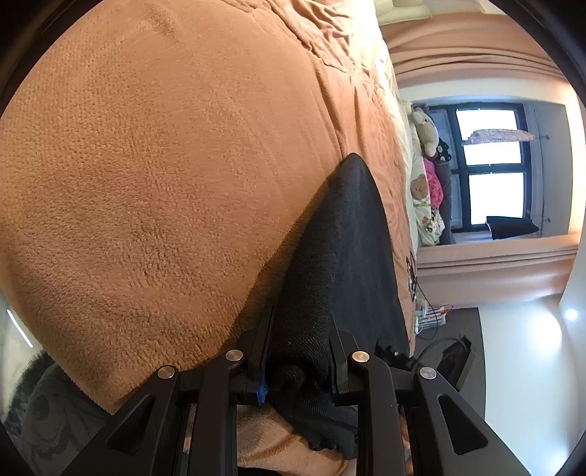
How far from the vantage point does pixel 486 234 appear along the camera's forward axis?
6.476 feet

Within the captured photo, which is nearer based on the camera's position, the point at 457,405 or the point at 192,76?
the point at 457,405

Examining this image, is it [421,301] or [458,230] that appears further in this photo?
[458,230]

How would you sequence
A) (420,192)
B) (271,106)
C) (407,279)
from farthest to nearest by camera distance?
1. (420,192)
2. (407,279)
3. (271,106)

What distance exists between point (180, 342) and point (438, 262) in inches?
77.66

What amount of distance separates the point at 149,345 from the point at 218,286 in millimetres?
47

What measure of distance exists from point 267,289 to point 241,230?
1.62 inches

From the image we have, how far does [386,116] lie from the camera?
2.506ft

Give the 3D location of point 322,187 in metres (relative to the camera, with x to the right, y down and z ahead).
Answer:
(0.029, -0.066, 0.220)

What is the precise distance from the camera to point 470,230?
2.163m

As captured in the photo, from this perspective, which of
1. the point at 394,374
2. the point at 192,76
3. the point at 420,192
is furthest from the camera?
the point at 420,192

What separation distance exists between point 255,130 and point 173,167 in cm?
7.5

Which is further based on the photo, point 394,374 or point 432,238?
point 432,238

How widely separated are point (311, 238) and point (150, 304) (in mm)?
102

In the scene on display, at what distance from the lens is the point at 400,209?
2.569 feet

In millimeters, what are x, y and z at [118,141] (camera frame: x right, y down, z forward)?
(-73, -47, 64)

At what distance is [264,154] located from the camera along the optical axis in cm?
14.9

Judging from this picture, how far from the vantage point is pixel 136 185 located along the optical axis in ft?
0.244

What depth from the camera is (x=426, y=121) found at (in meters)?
1.226

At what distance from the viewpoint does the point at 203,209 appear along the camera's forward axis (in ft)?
0.347

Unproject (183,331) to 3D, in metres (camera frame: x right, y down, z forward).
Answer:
(-0.049, 0.035, 0.089)

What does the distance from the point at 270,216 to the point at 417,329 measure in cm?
221.2

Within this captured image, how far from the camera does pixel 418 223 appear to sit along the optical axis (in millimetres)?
1663
